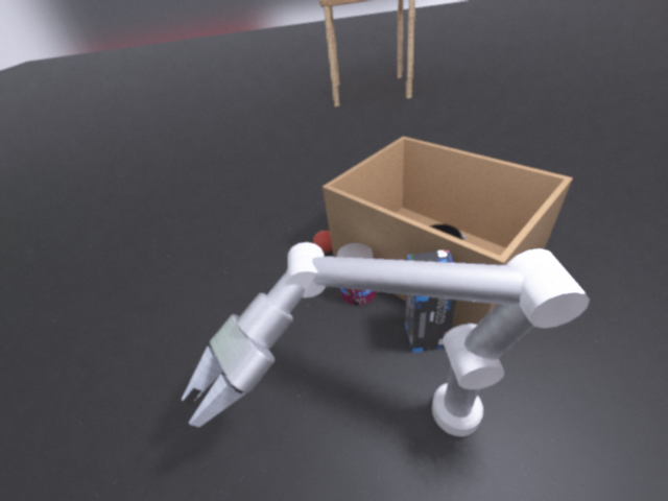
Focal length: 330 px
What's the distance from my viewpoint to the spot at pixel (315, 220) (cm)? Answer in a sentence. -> The depth is 102 centimetres.
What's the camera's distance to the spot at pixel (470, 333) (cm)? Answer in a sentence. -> It's 43 centimetres away.
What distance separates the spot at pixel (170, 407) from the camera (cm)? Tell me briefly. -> Somewhere near 63 centimetres.
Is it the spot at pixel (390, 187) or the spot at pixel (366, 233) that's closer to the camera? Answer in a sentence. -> The spot at pixel (366, 233) is nearer.
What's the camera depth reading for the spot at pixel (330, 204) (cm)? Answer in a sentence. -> It's about 76 centimetres away.
